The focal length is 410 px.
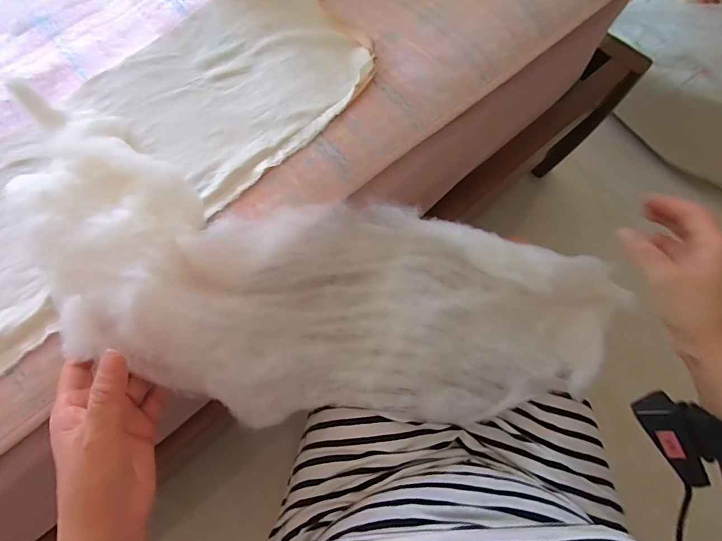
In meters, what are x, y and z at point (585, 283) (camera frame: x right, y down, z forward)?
(0.239, 0.013, 0.448)

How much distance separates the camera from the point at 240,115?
427mm

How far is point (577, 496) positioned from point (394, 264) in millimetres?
280

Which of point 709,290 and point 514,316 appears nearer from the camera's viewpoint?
point 709,290

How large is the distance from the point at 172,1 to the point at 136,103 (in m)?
0.164

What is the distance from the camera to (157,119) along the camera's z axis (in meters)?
0.426

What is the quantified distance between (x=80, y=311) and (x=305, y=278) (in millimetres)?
190

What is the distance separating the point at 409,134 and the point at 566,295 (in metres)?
0.233

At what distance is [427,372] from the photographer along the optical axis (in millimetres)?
407

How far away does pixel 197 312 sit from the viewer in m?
0.341

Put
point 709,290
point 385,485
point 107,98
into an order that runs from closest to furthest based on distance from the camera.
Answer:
point 709,290, point 385,485, point 107,98

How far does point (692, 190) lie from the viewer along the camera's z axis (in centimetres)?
100.0

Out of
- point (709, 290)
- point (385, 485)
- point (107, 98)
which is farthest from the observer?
point (107, 98)

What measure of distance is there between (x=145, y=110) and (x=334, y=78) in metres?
0.208

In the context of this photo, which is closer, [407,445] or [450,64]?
[407,445]

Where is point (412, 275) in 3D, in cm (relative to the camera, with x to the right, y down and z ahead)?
(5.2, 0.5, 41.8)

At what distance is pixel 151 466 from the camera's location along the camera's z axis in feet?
1.047

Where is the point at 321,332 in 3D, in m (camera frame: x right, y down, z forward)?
(-0.040, 0.062, 0.412)

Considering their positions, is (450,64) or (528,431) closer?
(528,431)

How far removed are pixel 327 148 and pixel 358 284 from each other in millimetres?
145

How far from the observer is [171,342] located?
0.332 meters

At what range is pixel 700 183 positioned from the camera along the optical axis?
39.55 inches

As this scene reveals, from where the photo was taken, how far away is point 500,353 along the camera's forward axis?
418mm
